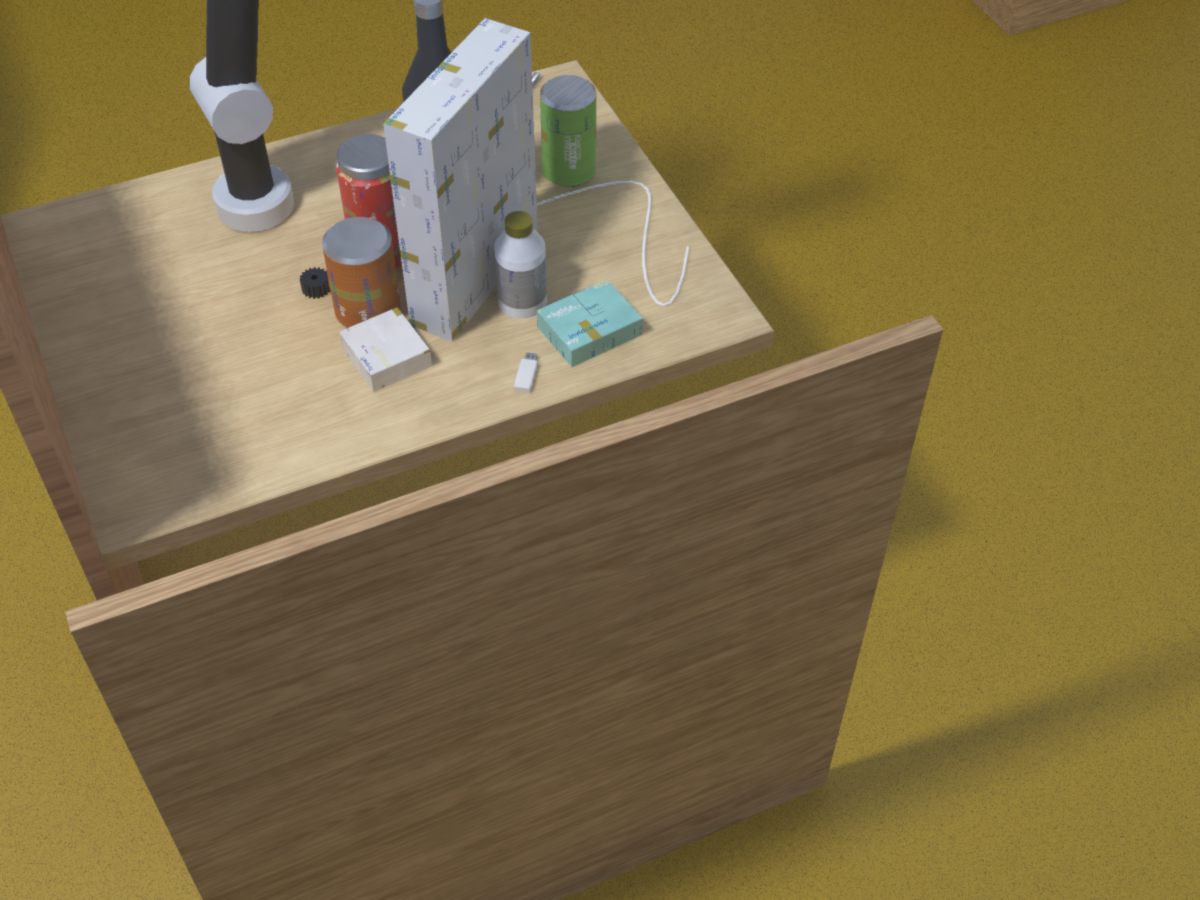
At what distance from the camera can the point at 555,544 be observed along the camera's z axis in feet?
4.378

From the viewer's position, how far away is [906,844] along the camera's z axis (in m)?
1.976

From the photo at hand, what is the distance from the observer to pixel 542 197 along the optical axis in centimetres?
181.2

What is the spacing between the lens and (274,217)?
1.762 meters

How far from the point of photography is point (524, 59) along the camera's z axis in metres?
1.563

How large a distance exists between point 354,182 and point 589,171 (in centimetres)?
32.1

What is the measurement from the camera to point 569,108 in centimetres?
173.0

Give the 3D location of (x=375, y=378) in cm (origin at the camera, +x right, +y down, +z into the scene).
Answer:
(-23.9, -7.6, 159.6)

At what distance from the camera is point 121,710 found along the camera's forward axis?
1.240 m

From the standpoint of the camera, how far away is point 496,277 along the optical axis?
1665mm

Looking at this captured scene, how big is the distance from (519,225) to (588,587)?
422mm

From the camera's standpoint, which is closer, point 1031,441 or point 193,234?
point 193,234

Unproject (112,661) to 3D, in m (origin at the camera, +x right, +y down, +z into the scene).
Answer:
(-0.386, 0.168, 1.189)

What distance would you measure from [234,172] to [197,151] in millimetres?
1225

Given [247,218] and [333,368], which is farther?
[247,218]

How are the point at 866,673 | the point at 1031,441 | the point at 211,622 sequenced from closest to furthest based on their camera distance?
the point at 211,622, the point at 866,673, the point at 1031,441

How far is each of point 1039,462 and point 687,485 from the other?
1.206 meters
